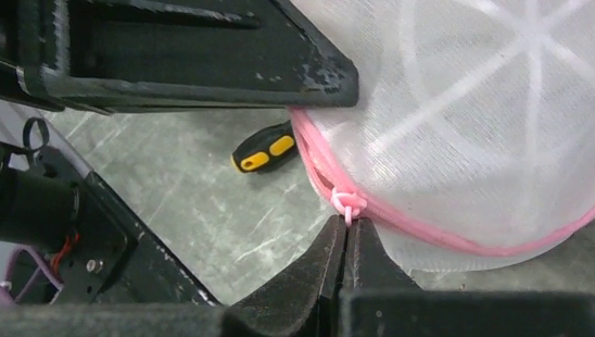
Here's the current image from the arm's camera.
- From the camera, how far is the spot at (162, 183), in inches? No need to be exact. Digits only.
= 17
- Let me know the depth of the spot at (444, 20). Report lengths in inches. No need to be exact. Digits only.
= 5
- Quick check: how far is the spot at (444, 20) from the spot at (47, 192), in inches? No need to be exact. Digits only.
= 16
- What's the distance to the spot at (90, 89) from the camera position, in inches? No need to be exact. Digits only.
= 5
- What depth does the camera see the spot at (320, 226) at, in inches? No need to be exact. Digits only.
= 13
- What distance is the spot at (47, 187) from the camera at, in inches? No need to be exact. Digits only.
= 18
- which of the spot at (433, 50) and the spot at (47, 192) does the camera see from farther away
= spot at (47, 192)
